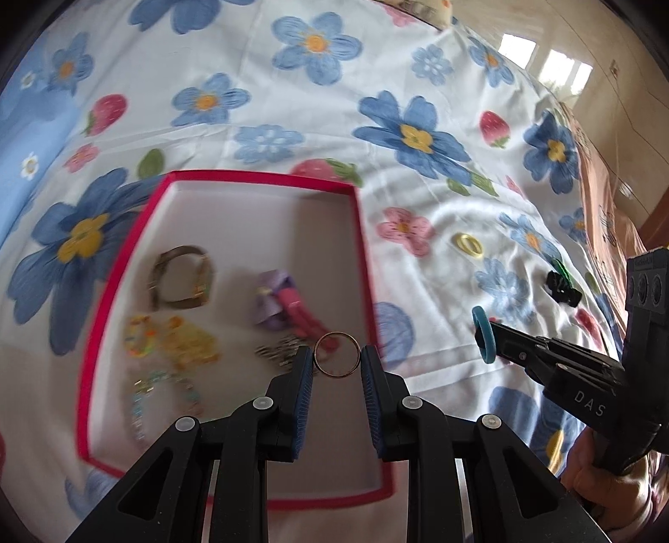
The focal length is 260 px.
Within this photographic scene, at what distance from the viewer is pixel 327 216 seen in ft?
0.910

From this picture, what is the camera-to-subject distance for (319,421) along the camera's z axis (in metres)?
0.159

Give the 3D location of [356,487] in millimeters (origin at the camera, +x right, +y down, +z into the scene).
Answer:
(15, 145, 132)

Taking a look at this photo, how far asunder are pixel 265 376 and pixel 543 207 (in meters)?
0.845

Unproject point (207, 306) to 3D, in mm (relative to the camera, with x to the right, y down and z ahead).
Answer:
(-102, 27, 191)

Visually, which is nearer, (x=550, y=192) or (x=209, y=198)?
(x=209, y=198)

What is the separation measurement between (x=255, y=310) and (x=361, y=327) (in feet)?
0.274

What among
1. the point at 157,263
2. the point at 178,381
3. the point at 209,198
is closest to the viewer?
the point at 178,381

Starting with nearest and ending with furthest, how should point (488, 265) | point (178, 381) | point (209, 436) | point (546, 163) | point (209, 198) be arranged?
point (209, 436) < point (178, 381) < point (209, 198) < point (488, 265) < point (546, 163)

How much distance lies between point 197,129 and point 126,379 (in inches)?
15.48

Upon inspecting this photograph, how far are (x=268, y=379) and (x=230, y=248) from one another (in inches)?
4.89

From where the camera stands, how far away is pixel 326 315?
0.210m

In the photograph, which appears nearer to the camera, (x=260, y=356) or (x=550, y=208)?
(x=260, y=356)

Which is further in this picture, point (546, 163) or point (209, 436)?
point (546, 163)

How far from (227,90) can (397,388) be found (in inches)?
20.80

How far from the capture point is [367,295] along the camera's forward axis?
0.674 ft

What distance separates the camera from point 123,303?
6.56 inches

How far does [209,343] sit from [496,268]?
35.9 cm

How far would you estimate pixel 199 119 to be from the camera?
360mm

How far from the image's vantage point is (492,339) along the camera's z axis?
0.488 feet

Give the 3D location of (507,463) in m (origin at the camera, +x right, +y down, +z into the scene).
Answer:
(0.050, 0.054, 0.047)

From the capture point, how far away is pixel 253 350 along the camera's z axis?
18.0cm

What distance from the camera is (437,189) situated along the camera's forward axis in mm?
398
